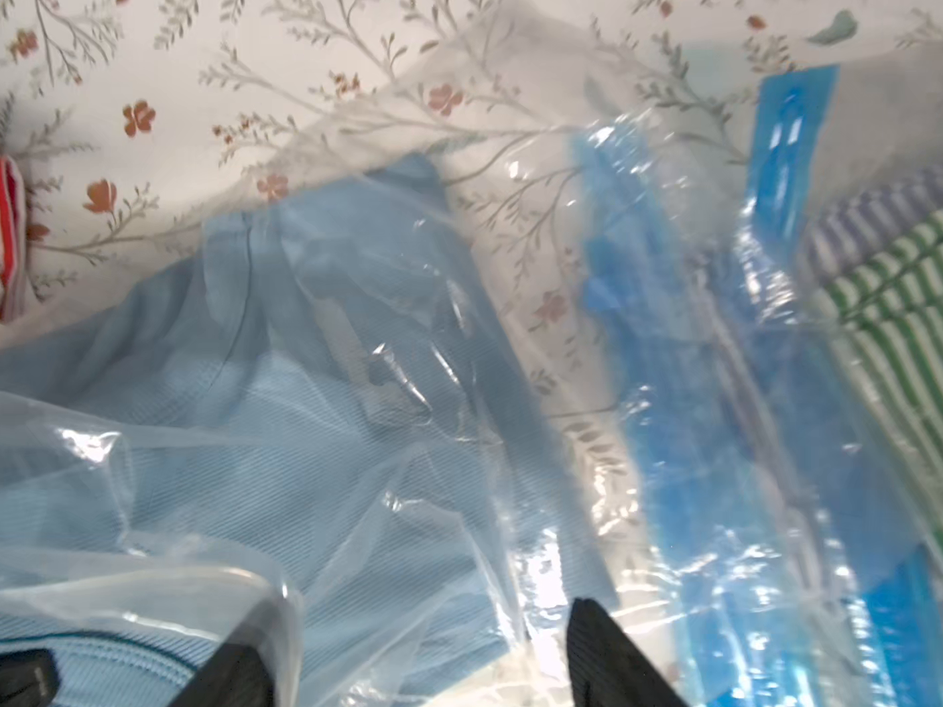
Quick check: fingertips to the blue garment at pixel 322,341, along the approach axis, how far? Use a full sentence.
=> Only counting the approach direction, the blue garment at pixel 322,341 is forward of the fingertip plane by 12.1cm.
left/right distance from the fingertips to the blue garment at pixel 322,341
Use a full sentence.
=> Seen from the wrist camera, the blue garment at pixel 322,341 is offset from the fingertips by 5.2cm to the left.
